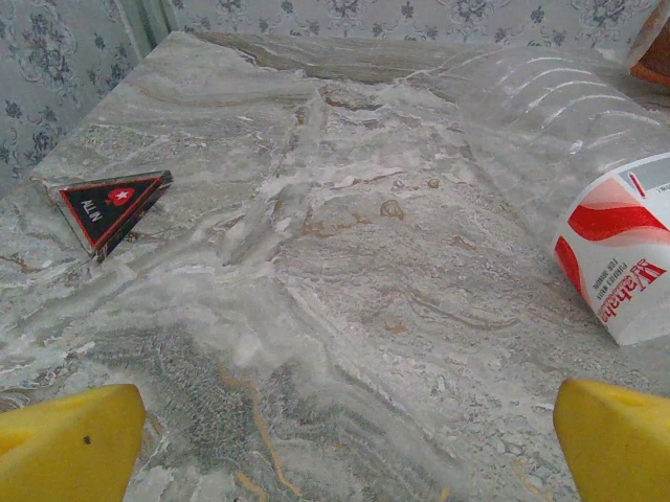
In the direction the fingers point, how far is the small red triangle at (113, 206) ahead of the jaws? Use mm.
Approximately 149 millimeters.
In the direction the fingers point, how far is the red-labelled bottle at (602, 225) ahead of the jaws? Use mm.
Approximately 82 millimeters.
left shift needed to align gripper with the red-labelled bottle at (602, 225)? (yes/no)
No
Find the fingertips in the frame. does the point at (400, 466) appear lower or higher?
The point at (400, 466) is lower in the frame.
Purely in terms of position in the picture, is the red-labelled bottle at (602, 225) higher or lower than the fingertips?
In the picture, the red-labelled bottle at (602, 225) appears higher than the fingertips.
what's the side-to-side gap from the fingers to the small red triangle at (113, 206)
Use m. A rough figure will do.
Just about 0.13 meters to the left.
